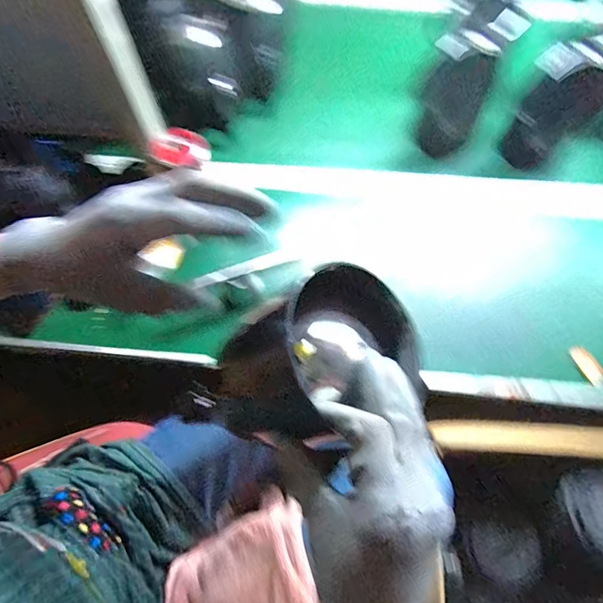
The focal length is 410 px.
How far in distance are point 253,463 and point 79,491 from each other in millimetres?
193

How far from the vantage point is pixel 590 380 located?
0.610m

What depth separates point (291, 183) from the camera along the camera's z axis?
30.33 inches

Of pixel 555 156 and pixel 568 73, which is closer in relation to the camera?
pixel 568 73

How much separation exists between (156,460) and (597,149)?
3.198 ft

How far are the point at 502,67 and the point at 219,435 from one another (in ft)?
2.369

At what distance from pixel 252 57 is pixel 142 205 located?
68.2 centimetres

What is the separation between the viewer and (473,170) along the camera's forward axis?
836mm

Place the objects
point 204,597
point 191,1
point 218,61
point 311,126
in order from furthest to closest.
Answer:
point 311,126, point 218,61, point 191,1, point 204,597

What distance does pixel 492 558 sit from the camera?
64.0 cm

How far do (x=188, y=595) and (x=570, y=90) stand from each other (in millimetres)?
950

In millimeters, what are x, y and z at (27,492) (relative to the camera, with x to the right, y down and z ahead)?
(-305, 213, 453)

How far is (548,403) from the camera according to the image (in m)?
0.590

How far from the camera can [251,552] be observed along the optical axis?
0.439 m

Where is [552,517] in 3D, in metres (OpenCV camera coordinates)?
(0.385, 0.332, 0.624)

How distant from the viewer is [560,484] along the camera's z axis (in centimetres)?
62.7

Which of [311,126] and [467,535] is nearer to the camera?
[467,535]

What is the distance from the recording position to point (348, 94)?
82.3cm

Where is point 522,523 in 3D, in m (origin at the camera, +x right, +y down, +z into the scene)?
(0.346, 0.348, 0.636)

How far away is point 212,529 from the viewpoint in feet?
1.647

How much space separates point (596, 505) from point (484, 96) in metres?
0.684

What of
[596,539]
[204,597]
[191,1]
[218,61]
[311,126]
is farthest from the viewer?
[311,126]
